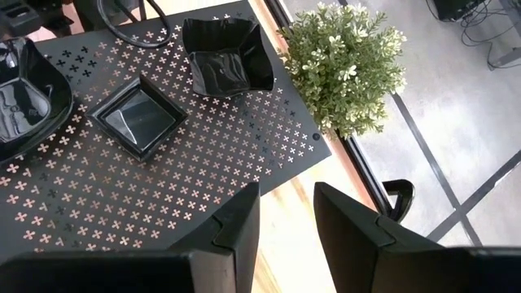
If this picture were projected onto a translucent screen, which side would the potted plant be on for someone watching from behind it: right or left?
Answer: left
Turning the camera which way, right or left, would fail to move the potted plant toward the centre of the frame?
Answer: left
